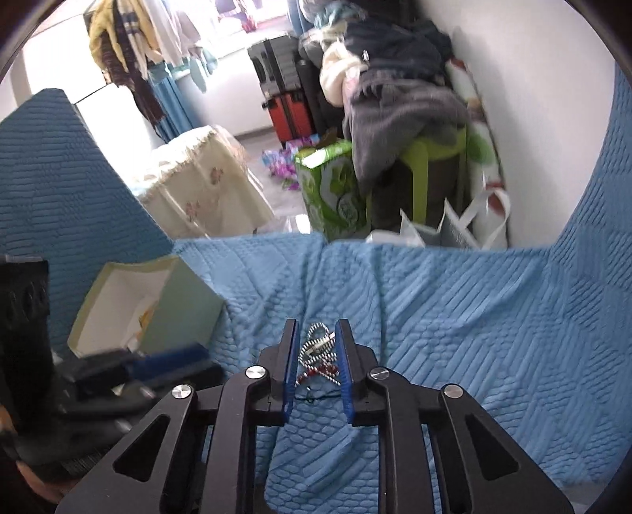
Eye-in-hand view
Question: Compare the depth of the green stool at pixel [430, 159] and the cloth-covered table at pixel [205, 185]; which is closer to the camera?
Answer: the green stool

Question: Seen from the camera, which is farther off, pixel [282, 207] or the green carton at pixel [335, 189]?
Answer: pixel [282, 207]

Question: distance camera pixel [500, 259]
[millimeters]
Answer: 271 mm

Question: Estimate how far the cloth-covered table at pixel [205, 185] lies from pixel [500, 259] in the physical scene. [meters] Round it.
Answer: 0.72 m

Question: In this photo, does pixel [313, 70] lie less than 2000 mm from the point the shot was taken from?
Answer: yes

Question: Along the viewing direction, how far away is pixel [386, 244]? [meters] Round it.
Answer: 0.33 m

